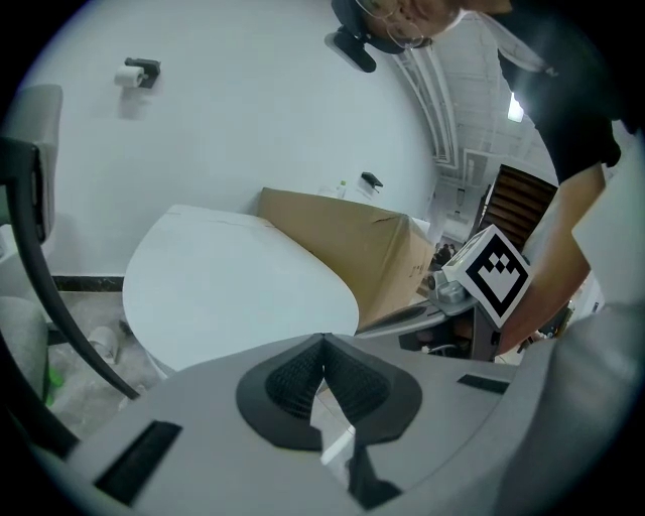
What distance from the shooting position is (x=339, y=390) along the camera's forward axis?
78mm

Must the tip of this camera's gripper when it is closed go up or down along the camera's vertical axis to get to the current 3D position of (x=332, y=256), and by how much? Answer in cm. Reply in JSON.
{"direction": "up", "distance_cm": 6.1}

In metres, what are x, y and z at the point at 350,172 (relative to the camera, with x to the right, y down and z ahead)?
(0.255, -0.738, 1.184)

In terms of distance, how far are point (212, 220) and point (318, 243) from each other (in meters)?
0.360

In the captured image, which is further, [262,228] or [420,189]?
[420,189]

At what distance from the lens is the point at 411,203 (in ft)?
7.640

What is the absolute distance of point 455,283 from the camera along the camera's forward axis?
12.6 centimetres

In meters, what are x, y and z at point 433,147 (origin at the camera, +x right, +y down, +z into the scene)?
(2.183, -2.152, 2.131)

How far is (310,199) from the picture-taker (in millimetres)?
495

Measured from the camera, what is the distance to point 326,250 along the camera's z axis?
1.406ft

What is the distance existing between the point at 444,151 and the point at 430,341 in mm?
3622

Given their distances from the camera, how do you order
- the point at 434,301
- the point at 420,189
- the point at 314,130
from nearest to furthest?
the point at 434,301 → the point at 314,130 → the point at 420,189

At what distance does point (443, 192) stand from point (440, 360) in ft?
15.356

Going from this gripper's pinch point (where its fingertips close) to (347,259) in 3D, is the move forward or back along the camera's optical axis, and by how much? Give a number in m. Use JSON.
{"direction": "forward", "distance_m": 0.271}

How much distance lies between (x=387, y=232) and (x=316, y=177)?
88.7 centimetres

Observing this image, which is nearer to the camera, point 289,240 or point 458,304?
point 458,304

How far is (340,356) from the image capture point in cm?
8.1

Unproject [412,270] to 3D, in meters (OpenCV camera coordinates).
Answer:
(0.270, 0.033, 0.405)

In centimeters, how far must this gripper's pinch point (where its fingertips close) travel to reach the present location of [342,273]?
28.6

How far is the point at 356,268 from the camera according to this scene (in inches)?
14.34

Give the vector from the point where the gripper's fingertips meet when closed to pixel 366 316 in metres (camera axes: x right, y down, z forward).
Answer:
(0.109, 0.092, 0.254)

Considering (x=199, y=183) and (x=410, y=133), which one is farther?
(x=410, y=133)

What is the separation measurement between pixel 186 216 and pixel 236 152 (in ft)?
1.584

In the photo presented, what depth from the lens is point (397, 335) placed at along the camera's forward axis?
0.389 feet

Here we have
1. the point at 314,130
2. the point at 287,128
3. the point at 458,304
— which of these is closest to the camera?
the point at 458,304

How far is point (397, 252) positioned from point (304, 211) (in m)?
0.334

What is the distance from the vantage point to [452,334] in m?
0.102
